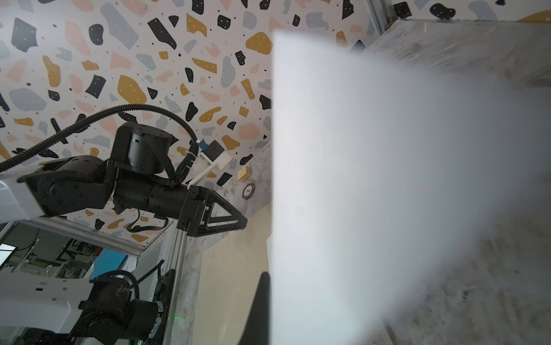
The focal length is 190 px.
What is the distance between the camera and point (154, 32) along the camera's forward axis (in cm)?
40.9

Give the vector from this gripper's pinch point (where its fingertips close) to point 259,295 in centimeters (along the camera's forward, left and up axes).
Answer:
(-1.8, 0.4, 0.4)

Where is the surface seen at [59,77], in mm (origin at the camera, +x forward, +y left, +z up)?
(424, 466, 193)

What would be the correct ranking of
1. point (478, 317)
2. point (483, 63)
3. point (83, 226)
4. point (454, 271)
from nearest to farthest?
point (478, 317), point (454, 271), point (483, 63), point (83, 226)

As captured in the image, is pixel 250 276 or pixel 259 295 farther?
pixel 250 276

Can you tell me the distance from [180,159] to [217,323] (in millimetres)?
413

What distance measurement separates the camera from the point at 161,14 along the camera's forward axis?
0.40 metres

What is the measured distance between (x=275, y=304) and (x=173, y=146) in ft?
1.86

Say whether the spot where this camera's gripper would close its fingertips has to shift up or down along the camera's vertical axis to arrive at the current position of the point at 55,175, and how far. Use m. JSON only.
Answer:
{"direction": "up", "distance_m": 0.045}

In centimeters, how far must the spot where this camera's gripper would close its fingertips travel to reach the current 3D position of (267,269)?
22.7

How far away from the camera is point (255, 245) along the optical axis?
347mm

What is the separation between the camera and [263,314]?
0.220ft

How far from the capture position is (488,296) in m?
0.15

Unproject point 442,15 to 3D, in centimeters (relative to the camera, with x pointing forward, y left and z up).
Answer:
(34.2, -30.3, 25.7)

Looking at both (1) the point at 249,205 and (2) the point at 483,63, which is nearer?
(2) the point at 483,63

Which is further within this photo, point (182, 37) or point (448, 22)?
point (182, 37)

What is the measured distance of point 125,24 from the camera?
39.5cm

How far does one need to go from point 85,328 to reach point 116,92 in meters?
0.45

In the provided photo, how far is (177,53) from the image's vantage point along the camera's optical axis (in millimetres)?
437

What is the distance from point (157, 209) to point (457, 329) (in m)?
0.37

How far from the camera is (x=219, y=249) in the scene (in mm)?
415

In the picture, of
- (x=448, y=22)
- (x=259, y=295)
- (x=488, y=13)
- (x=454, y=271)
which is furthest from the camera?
(x=448, y=22)

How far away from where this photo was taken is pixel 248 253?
0.35 m

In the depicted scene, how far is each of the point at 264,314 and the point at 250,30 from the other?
0.50 meters

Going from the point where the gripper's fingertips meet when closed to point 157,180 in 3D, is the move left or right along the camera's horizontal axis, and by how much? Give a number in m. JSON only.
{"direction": "left", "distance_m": 0.181}

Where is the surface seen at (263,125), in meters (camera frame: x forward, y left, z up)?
(0.562, 0.023, 0.124)

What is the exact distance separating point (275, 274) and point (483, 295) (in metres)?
0.18
